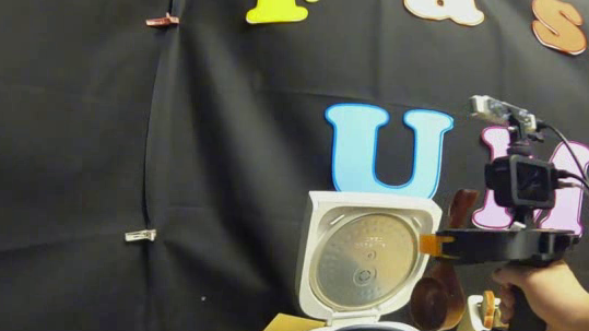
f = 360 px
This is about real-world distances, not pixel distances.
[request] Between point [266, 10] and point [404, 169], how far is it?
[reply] Just about 0.665 metres.
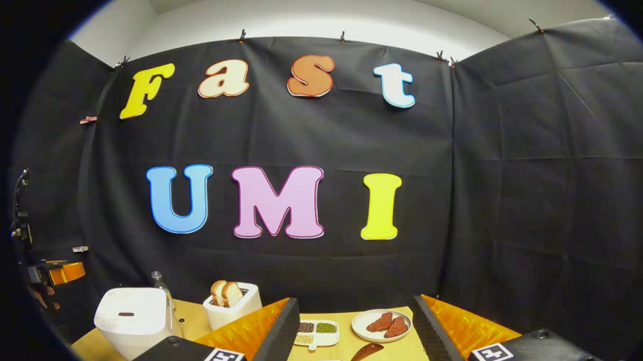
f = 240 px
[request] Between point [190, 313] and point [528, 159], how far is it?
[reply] Just about 1.480 metres.
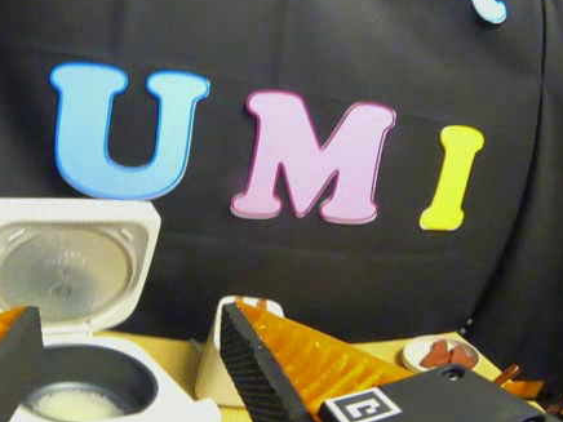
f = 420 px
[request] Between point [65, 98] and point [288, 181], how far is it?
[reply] Just about 0.521 metres.
